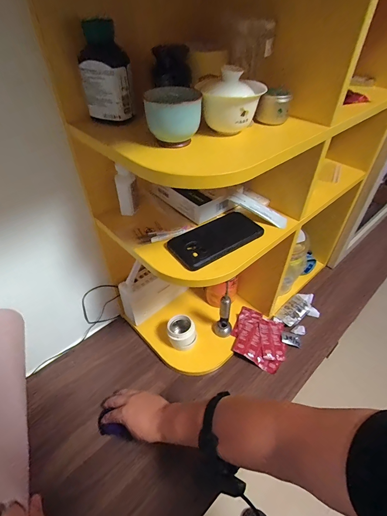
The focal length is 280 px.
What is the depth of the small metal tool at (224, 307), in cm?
67.0
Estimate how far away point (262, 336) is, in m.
0.707
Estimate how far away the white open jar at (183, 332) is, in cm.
68.6
